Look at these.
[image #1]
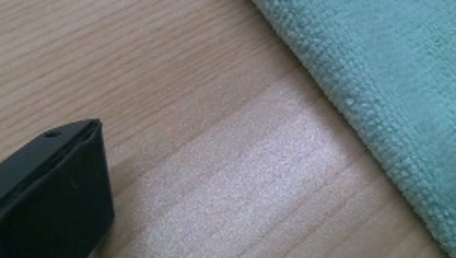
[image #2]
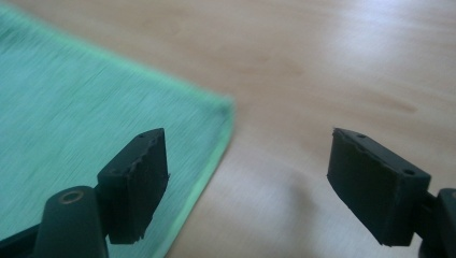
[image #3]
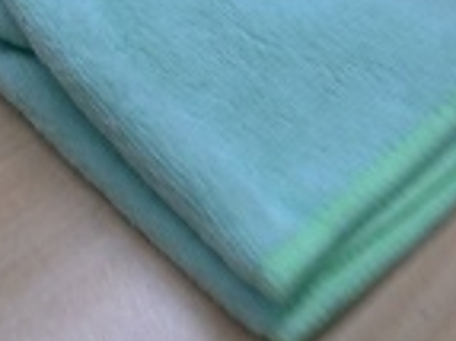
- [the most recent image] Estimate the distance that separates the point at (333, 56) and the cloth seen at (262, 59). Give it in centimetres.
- 1.7 cm
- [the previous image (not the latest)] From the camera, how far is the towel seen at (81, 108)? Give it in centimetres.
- 15.3 cm
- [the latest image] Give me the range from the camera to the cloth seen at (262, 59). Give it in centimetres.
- 16.8 cm
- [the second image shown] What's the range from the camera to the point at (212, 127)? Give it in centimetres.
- 14.3 cm
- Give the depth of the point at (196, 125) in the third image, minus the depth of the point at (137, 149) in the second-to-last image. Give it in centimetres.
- 7.9 cm
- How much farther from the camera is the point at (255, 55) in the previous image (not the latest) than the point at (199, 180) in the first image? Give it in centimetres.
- 6.7 cm
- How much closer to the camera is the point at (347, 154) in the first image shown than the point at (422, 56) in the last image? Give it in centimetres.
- 7.4 cm
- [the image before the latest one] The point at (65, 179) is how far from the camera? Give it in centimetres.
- 13.1 cm
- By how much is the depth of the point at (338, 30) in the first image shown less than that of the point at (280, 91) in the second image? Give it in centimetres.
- 5.3 cm
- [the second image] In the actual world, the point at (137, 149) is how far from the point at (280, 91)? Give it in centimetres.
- 10.6 cm
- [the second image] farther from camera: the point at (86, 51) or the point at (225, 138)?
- The point at (86, 51)
